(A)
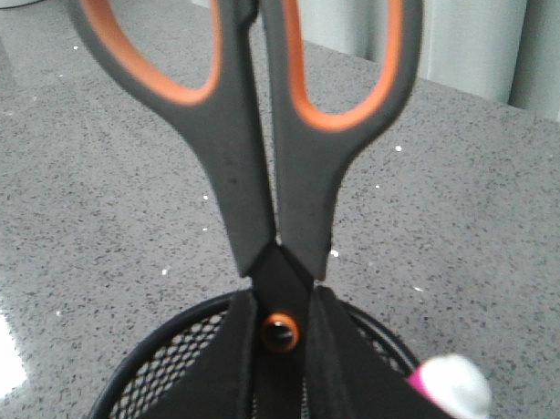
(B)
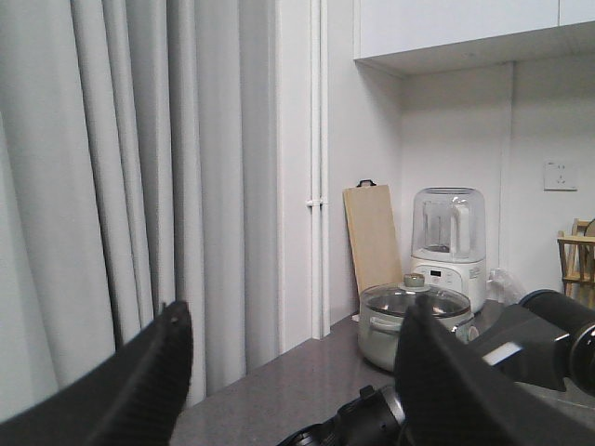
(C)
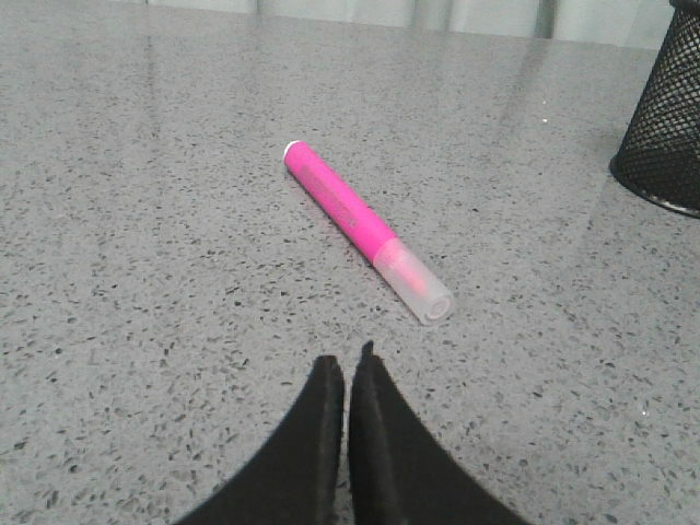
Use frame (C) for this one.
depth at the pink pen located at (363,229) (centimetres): 22.7
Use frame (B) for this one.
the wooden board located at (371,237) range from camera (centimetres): 137.1
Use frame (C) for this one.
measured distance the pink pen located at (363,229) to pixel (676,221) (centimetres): 17.0
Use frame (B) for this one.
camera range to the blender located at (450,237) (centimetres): 135.7
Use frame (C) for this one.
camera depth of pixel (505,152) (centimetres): 33.2
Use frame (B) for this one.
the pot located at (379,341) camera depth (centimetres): 98.0
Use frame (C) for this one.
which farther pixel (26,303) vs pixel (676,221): pixel (676,221)
